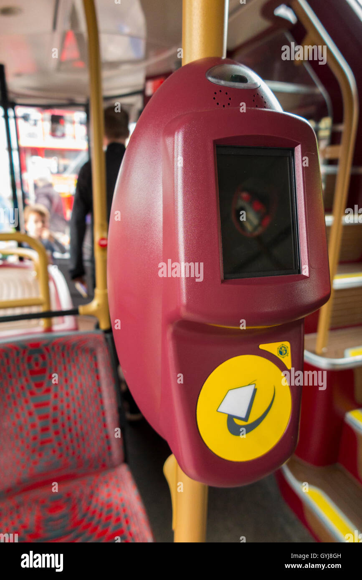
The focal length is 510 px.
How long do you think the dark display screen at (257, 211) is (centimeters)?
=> 9.7
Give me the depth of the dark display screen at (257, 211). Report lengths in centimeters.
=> 39.1
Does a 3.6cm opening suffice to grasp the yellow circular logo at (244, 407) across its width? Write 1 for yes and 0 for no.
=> 0
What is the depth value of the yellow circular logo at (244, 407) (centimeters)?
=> 40.8
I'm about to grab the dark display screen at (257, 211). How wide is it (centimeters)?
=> 5.8
